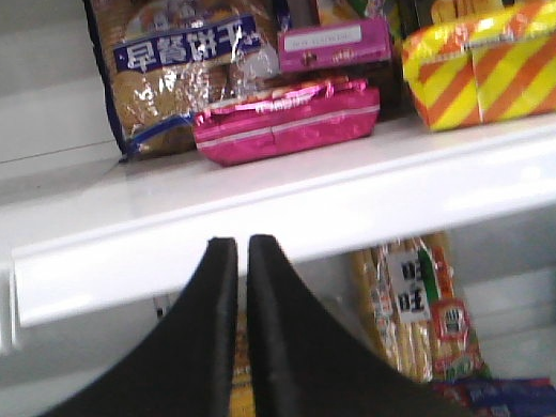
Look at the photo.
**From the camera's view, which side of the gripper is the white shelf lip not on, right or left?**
left

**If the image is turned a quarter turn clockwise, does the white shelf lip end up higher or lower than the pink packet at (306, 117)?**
lower

